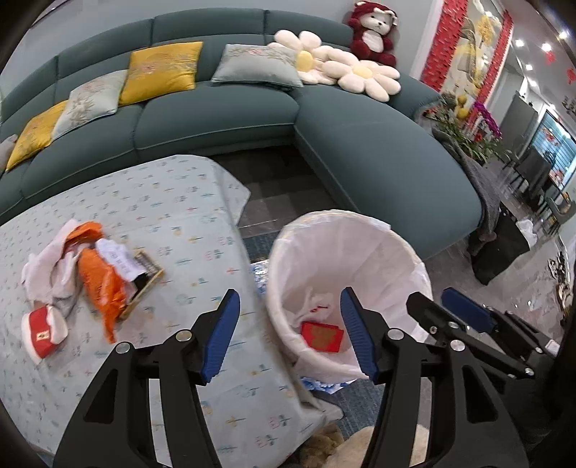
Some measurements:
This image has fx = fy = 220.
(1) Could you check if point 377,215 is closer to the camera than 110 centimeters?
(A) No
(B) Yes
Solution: (B)
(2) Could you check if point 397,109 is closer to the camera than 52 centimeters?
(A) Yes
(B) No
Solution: (B)
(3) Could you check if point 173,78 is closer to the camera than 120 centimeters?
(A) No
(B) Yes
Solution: (B)
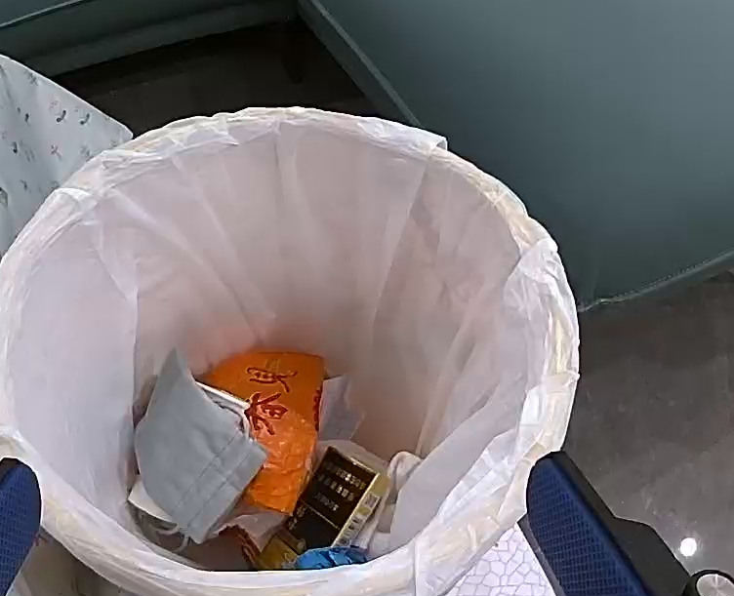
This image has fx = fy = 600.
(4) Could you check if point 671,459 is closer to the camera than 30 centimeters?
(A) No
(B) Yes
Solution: (A)
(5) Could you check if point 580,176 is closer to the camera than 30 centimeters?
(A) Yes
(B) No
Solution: (B)
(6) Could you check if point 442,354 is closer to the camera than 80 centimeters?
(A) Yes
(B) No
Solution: (A)
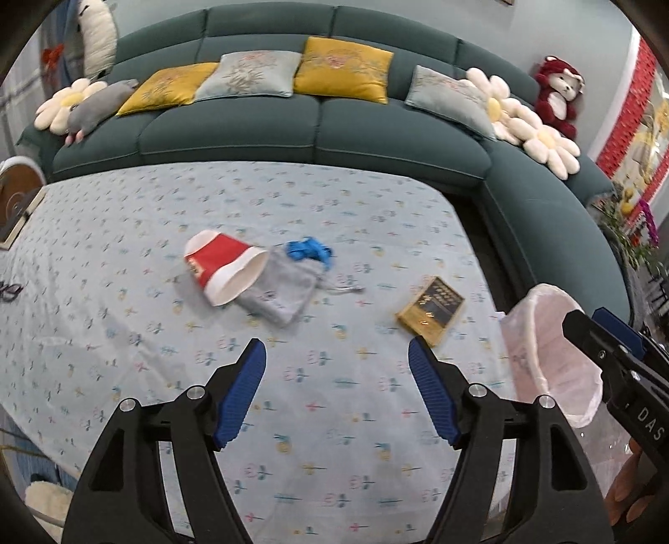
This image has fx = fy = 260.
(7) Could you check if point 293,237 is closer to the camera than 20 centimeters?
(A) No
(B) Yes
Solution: (A)
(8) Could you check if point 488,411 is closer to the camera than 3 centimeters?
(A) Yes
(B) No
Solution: (B)
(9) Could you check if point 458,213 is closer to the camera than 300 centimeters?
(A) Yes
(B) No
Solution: (A)
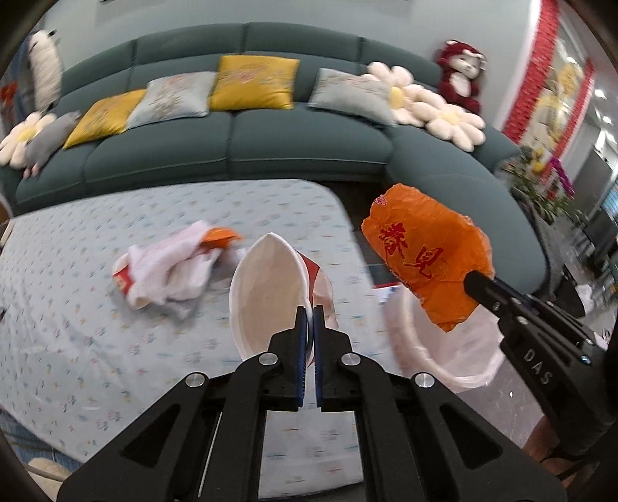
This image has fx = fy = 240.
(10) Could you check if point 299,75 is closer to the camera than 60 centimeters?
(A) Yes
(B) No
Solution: (B)
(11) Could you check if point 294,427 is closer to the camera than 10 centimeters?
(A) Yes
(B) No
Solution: (B)
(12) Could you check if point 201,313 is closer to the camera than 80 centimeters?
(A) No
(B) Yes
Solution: (B)
